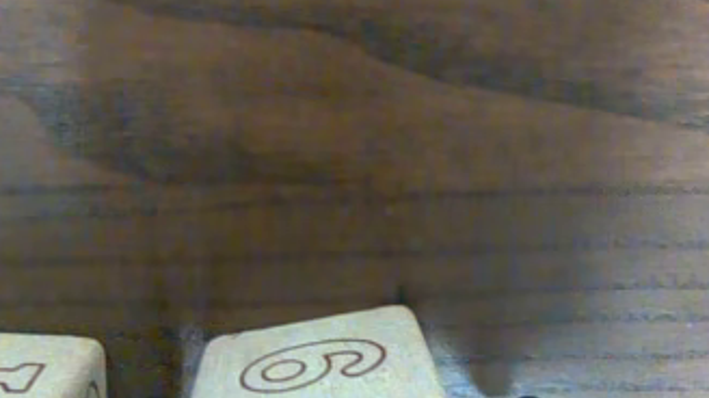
**Question:** Compute the depth of the point at 269,102 in camera coordinates. Report lengths in mm. Use a full sentence.
**Answer:** In camera coordinates, the point at 269,102 has a depth of 91 millimeters.

**Question:** What distance is the point at 284,182 from the camera at? Report lengths in mm. Use a full sentence.
**Answer:** The point at 284,182 has a depth from the camera of 94 millimeters.

**Question:** The point at 78,42 is how far from the camera? Report lengths in mm. Use a full sentence.
**Answer:** Along the camera's viewing axis, the point at 78,42 is 87 millimeters out.

**Question:** Distance of the point at 556,267 from the lens? Report lengths in mm. Use a full sentence.
**Answer:** The picture puts the point at 556,267 at a depth of 100 millimeters.

**Question:** Camera-to-point at 381,267 range? Report lengths in mm. Use a full sentence.
**Answer:** From where the picture was taken, the point at 381,267 is about 98 millimeters away.

